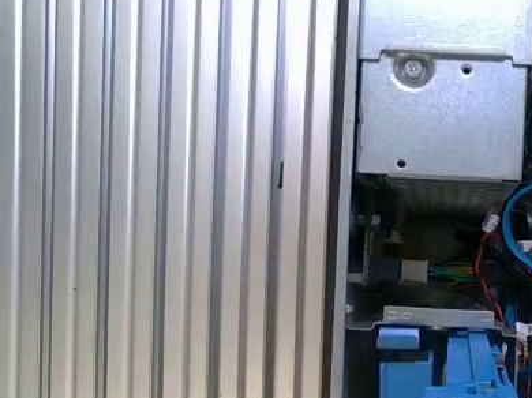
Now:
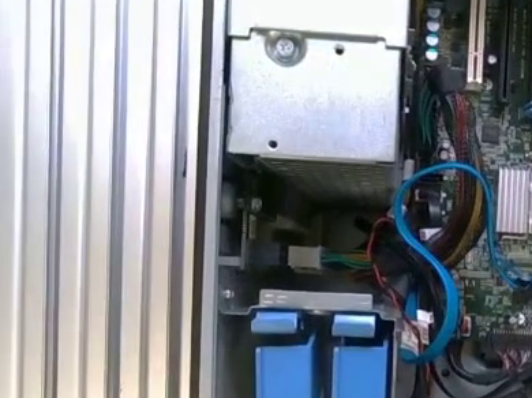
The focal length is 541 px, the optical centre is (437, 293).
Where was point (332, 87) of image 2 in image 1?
[459, 107]
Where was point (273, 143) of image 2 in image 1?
[401, 163]
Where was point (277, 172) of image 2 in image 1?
[394, 188]
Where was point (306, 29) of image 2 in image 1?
[434, 50]
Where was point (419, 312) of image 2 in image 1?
[518, 324]
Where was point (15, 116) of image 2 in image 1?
[127, 134]
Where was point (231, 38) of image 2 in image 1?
[362, 61]
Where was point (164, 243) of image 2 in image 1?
[261, 253]
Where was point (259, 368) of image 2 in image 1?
[383, 383]
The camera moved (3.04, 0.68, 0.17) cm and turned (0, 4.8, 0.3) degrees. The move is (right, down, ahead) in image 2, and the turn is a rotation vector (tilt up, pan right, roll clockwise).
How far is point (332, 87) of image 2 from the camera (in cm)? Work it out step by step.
Match in image 1: (459, 107)
Lens distortion: small
Without the rotation = (459, 107) rotated by (0, -4.8, -0.3) degrees = (413, 107)
Disparity in x = 413 − 332 = 81 px
Pixels from centre = 413 − 437 = -24 px
Depth = (focal length × move right − pixels from centre × move ahead) / disparity = (541 × 3.04 − (-24) × 0.17) / 81 = (1644.64 − (-4.08)) / 81 = 1648.72 / 81 = 20.4 cm
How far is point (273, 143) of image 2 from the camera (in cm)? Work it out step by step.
Match in image 1: (401, 163)
Lens distortion: small
Without the rotation = (401, 163) rotated by (0, -4.8, -0.3) degrees = (354, 162)
Disparity in x = 354 − 273 = 81 px
Pixels from centre = 354 − 437 = -83 px
Depth = (focal length × move right − pixels from centre × move ahead) / disparity = (541 × 3.04 − (-83) × 0.17) / 81 = (1644.64 − (-14.11)) / 81 = 1658.75 / 81 = 20.5 cm
